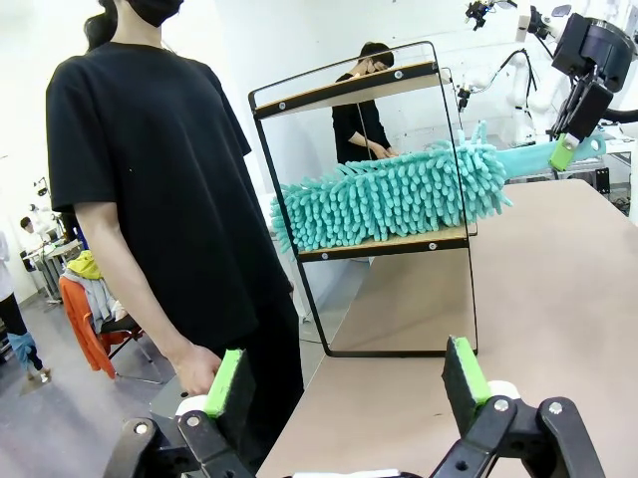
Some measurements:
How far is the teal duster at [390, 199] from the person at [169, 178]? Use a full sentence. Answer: From the teal duster at [390, 199] to the person at [169, 178] it is 363 mm.
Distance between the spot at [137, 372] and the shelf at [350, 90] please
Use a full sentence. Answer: The estimated distance from the shelf at [350, 90] to the spot at [137, 372] is 2403 mm.
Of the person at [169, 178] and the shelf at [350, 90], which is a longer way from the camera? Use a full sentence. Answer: In this photo, of the person at [169, 178] and the shelf at [350, 90], the more distant one is the person.
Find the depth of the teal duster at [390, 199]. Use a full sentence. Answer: The teal duster at [390, 199] is at a depth of 396 mm.
